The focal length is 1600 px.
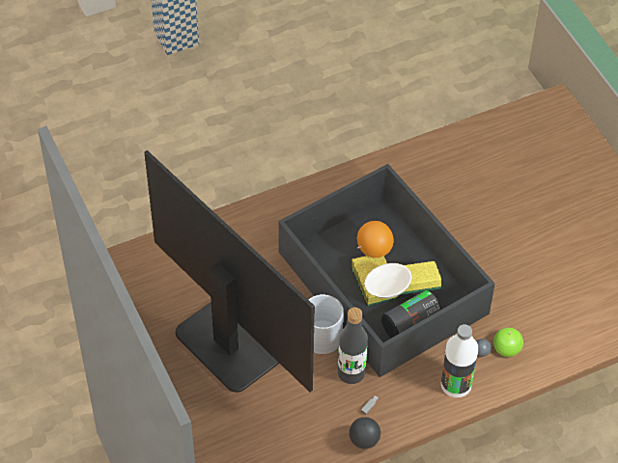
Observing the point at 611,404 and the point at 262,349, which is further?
the point at 611,404

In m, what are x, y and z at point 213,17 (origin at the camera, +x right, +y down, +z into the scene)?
(-0.309, -0.695, 5.193)

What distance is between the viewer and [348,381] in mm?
3441

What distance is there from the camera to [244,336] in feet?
11.503

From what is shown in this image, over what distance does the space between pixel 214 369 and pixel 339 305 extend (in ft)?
0.996

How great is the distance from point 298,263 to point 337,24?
1.778 metres

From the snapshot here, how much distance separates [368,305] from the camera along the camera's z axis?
356.2cm

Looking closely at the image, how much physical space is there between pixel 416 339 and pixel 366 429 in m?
0.245

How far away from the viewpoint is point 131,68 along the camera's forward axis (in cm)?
505.7

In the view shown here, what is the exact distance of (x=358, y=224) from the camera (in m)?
3.700

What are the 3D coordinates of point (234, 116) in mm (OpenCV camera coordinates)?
(-232, -357, 4944)

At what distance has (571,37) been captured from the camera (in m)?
4.723

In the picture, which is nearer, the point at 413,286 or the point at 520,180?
the point at 413,286

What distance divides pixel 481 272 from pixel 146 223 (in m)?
1.490

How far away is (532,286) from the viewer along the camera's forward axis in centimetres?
360.4

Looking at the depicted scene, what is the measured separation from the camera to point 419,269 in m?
3.541

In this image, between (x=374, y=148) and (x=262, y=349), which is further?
(x=374, y=148)
